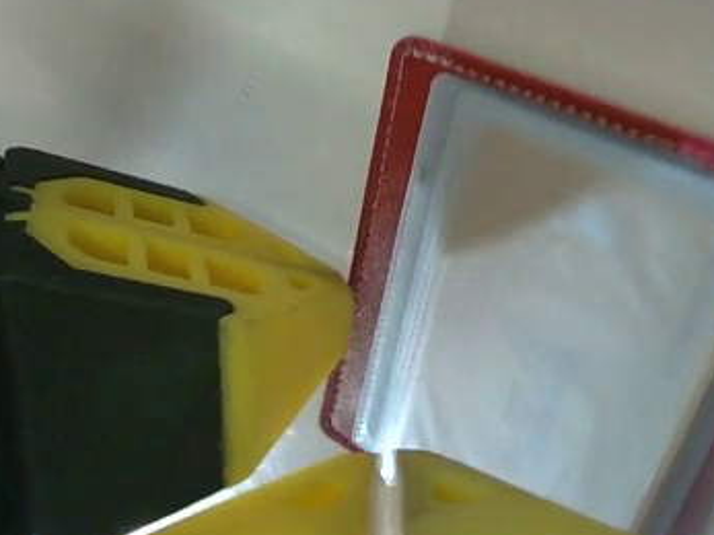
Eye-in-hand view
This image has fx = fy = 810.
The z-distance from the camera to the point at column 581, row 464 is 6.1 in.
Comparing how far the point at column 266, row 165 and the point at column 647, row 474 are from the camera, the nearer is the point at column 647, row 474.
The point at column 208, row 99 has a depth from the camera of 8.1 in.
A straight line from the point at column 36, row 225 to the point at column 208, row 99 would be 3.2 in long.
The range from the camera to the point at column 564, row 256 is 5.6 in.
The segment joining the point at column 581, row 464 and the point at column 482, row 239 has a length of 1.8 in.
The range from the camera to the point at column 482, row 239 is 6.0 in.
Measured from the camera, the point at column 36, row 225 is 5.3 in away.
